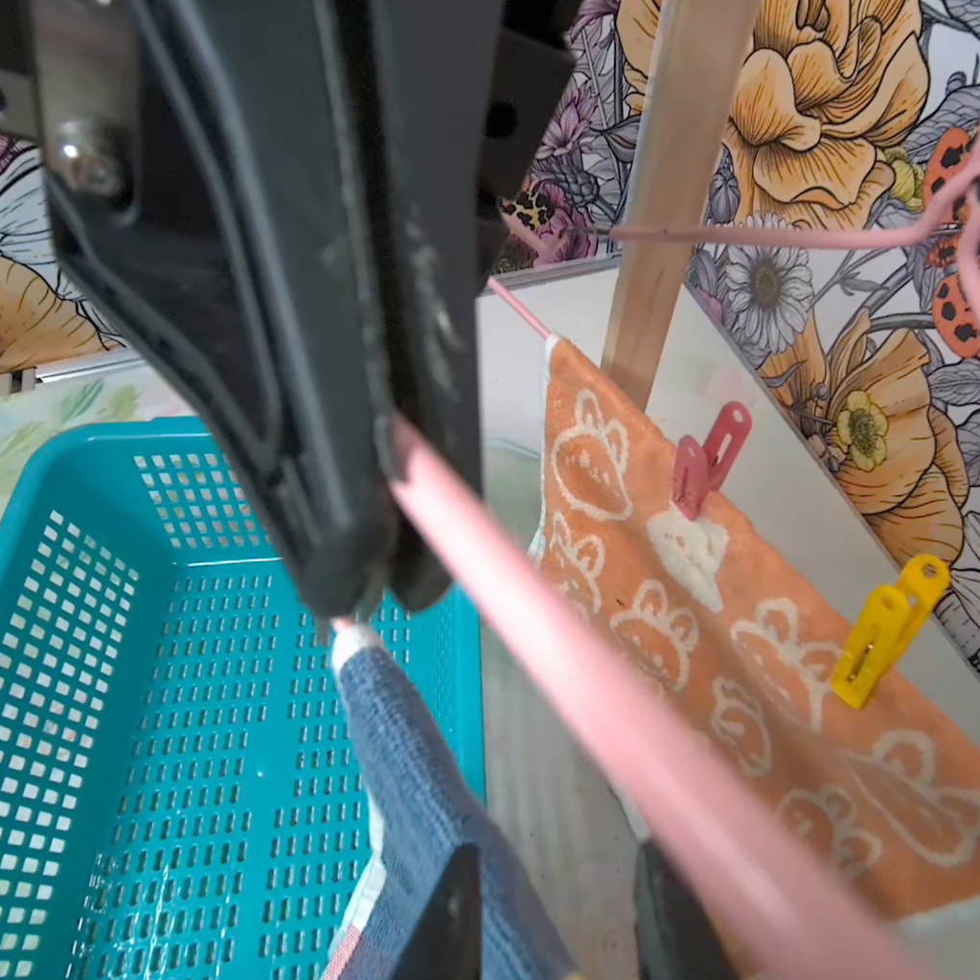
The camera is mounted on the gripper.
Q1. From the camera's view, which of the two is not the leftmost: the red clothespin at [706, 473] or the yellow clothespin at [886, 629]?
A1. The yellow clothespin

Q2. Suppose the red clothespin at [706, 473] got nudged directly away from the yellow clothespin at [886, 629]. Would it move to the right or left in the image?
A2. Left

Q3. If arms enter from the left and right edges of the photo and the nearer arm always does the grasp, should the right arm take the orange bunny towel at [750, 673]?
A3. Yes

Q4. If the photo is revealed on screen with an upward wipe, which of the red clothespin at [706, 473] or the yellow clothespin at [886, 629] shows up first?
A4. The yellow clothespin

